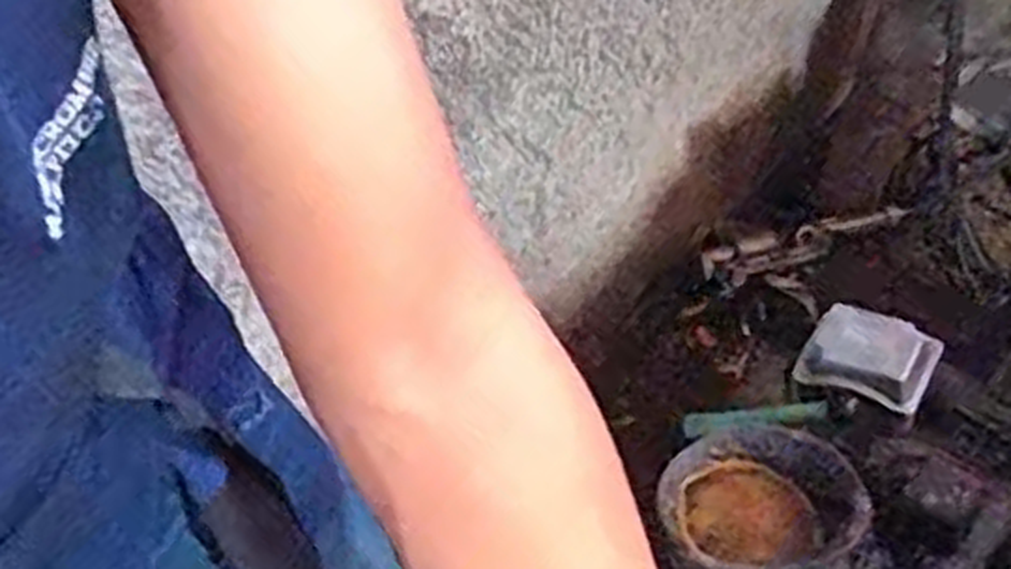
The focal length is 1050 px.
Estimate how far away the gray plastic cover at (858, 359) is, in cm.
75.2
